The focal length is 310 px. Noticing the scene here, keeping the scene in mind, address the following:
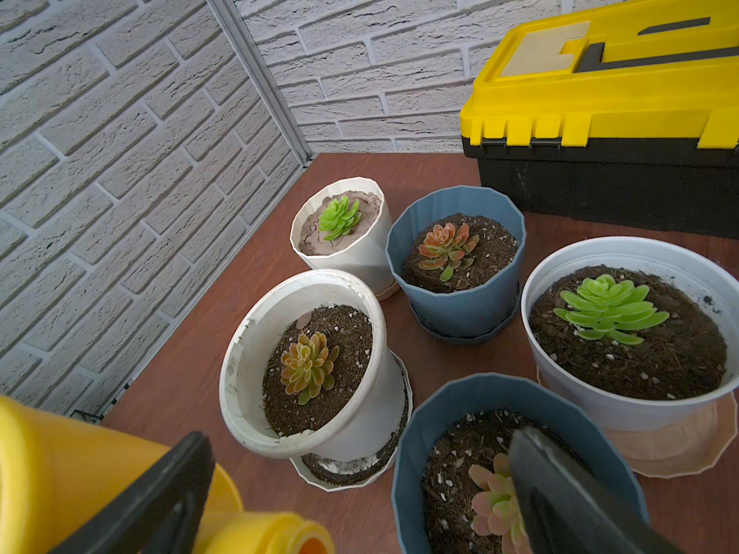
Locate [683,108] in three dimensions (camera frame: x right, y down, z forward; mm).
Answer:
(262, -131, 263)

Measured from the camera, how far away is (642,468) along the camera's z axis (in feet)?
0.845

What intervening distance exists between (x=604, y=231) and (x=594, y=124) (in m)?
0.141

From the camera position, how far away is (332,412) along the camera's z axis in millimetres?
288

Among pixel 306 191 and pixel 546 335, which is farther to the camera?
pixel 306 191

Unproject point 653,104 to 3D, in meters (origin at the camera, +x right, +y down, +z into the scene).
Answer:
(0.248, -0.140, 0.273)

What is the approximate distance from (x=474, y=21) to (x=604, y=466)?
1.730ft

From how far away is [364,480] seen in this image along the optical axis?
327 millimetres

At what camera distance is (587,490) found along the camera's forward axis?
7.2 cm

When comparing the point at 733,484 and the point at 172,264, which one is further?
the point at 172,264

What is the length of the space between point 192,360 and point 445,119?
62.5cm

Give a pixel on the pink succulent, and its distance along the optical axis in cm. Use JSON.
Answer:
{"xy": [493, 499], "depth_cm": 21.0}

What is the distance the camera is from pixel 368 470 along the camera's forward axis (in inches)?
13.26

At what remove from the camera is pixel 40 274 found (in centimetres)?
51.4

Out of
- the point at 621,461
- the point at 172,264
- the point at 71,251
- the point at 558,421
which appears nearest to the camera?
the point at 621,461

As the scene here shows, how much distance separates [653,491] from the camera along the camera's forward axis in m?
0.254

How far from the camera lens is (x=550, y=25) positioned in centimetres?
38.3

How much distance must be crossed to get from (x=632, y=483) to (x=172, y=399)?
582mm
